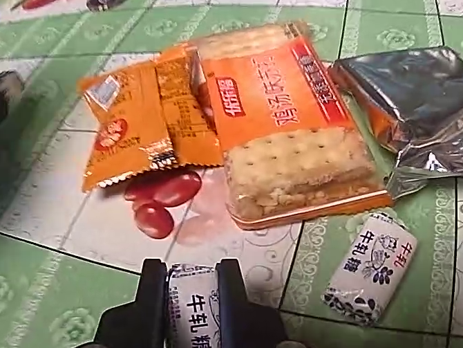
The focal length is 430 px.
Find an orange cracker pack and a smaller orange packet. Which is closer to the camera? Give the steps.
Orange cracker pack: at (292, 143), depth ~ 15.6 cm
Smaller orange packet: at (131, 143), depth ~ 17.9 cm
Comparison: 15.6 < 17.9
Closer to the camera: orange cracker pack
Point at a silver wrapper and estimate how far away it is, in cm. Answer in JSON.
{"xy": [430, 112], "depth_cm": 14.2}
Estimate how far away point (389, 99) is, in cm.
15.1
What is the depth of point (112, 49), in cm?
27.0
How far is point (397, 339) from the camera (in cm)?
11.8
